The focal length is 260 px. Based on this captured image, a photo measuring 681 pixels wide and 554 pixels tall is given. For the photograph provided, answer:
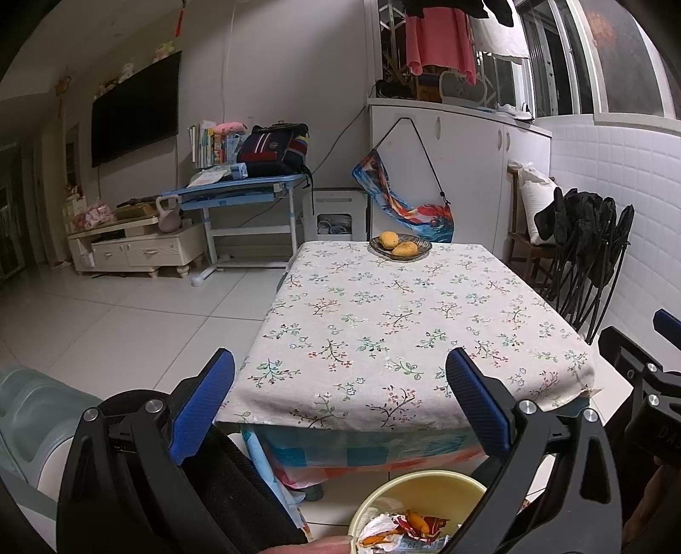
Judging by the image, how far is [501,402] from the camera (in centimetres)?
6.6

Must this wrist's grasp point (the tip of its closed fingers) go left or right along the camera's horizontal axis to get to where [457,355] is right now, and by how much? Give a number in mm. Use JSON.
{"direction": "right", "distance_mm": 50}

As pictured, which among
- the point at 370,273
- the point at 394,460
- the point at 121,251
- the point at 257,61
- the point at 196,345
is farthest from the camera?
the point at 121,251

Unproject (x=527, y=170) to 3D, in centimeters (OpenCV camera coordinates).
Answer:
(109.8, -61.9, 113.8)

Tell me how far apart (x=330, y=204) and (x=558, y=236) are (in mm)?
1188

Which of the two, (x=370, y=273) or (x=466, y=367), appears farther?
(x=370, y=273)

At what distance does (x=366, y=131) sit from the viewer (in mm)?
1419

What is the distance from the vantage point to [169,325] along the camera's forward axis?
104.7cm

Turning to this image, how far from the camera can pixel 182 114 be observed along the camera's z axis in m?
1.387

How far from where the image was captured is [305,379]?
26.5 centimetres

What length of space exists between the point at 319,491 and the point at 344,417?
373 millimetres

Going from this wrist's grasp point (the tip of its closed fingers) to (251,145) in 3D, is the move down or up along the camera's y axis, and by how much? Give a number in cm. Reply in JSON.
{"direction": "up", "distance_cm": 68.4}

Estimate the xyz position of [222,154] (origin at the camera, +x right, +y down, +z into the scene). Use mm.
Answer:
(-734, -774, 1416)

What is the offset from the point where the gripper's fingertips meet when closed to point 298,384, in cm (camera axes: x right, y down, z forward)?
(-4.1, 7.7, 12.6)

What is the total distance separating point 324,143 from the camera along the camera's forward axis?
1.469 meters

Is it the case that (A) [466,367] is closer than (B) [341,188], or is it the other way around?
(A) [466,367]

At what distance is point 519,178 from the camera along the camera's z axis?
3.918ft

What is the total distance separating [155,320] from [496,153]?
6.773 ft

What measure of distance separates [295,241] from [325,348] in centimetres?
125.1

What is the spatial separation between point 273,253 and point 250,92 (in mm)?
1129

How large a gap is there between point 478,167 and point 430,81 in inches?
27.40

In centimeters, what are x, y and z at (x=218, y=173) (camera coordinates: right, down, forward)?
(-64.4, -55.8, 123.0)

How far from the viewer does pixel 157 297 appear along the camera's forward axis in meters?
1.276

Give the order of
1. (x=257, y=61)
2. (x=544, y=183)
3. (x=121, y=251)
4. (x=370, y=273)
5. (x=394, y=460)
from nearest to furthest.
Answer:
(x=394, y=460) → (x=370, y=273) → (x=544, y=183) → (x=257, y=61) → (x=121, y=251)

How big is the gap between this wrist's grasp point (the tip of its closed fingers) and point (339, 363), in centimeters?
17.0

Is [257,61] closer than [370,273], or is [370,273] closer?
[370,273]

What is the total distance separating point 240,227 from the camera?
1.537 m
